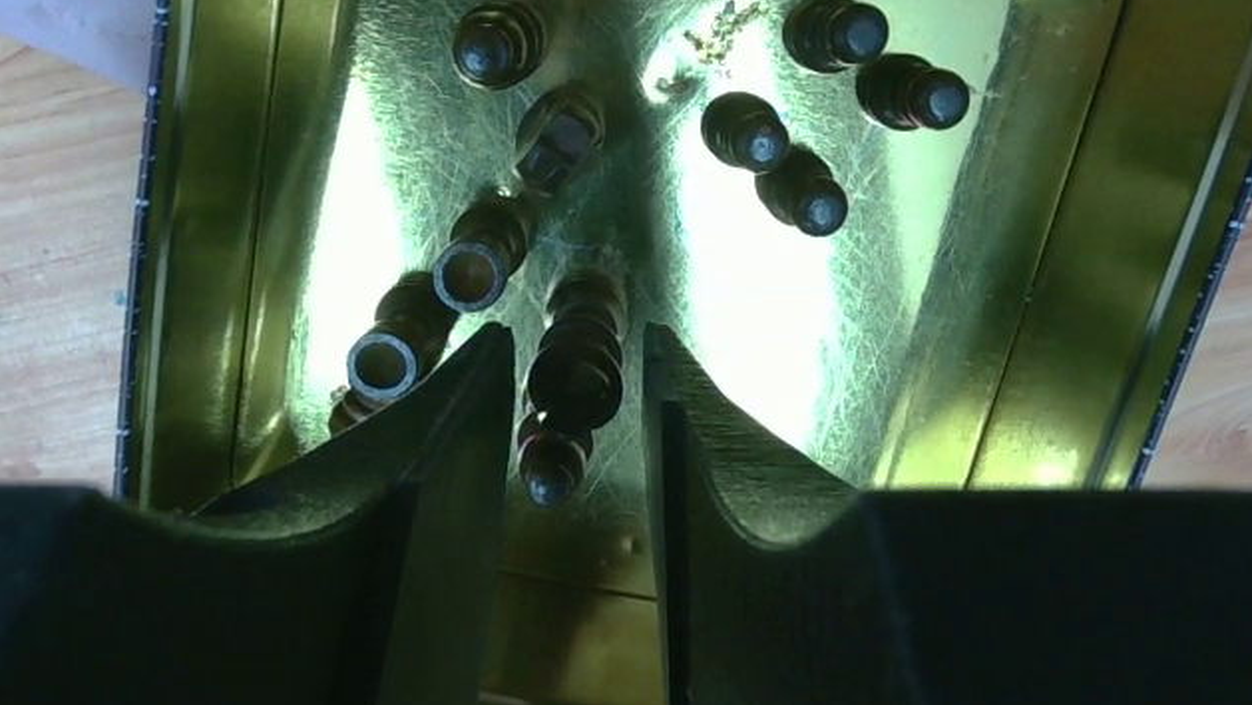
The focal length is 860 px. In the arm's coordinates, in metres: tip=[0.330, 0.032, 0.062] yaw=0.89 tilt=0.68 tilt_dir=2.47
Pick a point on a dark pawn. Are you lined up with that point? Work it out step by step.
Dark pawn: pixel (833, 28)
Spot straight below the gripper: (577, 346)
Error right in the image ≈ 0.045 m
Error up in the image ≈ 0.054 m
Image right, in the arm's axes = (cos(yaw), sin(yaw)) = (cos(0.89), sin(0.89)) = (0.629, 0.777)
Image up, in the arm's axes = (-sin(yaw), cos(yaw)) = (-0.777, 0.629)
Move = error right * image right + error up * image up = 0.045 * (0.629, 0.777) + 0.054 * (-0.777, 0.629) = (-0.014, 0.069) m
Target = tip + move = (0.330, 0.032) + (-0.014, 0.069) = (0.316, 0.101) m
Length of the move = sqrt((-0.014)^2 + 0.069^2) = 0.070 m
Lined up (within 0.02 m)? 0.070 >= 0.02, so no
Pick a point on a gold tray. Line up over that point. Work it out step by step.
Gold tray: pixel (950, 343)
Spot straight below the gripper: (577, 346)
Error right in the image ≈ 0.083 m
Error up in the image ≈ -0.014 m
Image right, in the arm's axes = (cos(yaw), sin(yaw)) = (cos(0.89), sin(0.89)) = (0.629, 0.777)
Image up, in the arm's axes = (-sin(yaw), cos(yaw)) = (-0.777, 0.629)
Move = error right * image right + error up * image up = 0.083 * (0.629, 0.777) + (-0.014) * (-0.777, 0.629) = (0.063, 0.056) m
Target = tip + move = (0.330, 0.032) + (0.063, 0.056) = (0.393, 0.088) m
Length of the move = sqrt(0.063^2 + 0.056^2) = 0.084 m
Lined up already (within 0.02 m)? 0.084 >= 0.02, so no
